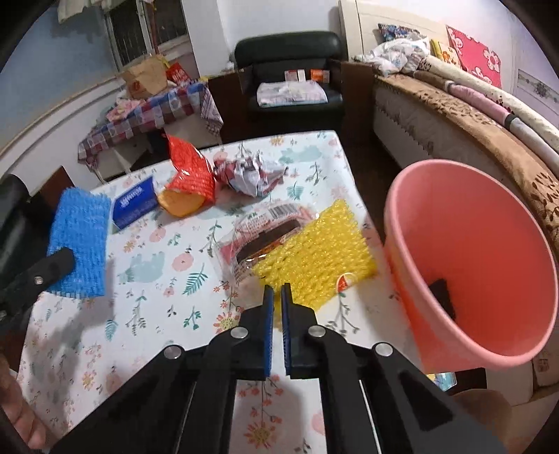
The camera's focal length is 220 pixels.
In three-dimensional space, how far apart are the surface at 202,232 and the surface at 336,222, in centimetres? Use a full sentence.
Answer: In the real scene, the surface at 202,232 and the surface at 336,222 are separated by 13.7 centimetres, point to point.
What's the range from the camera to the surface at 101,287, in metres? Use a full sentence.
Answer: The surface at 101,287 sits 0.117 metres from the camera.
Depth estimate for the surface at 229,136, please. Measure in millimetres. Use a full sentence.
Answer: The range from the camera to the surface at 229,136 is 1186 millimetres.
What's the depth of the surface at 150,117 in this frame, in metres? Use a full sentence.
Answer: The surface at 150,117 is at a depth of 1.052 metres.
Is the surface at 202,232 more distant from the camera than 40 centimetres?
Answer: no
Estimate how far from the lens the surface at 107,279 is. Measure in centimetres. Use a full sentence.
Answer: From where the picture was taken, the surface at 107,279 is about 18.9 centimetres away.
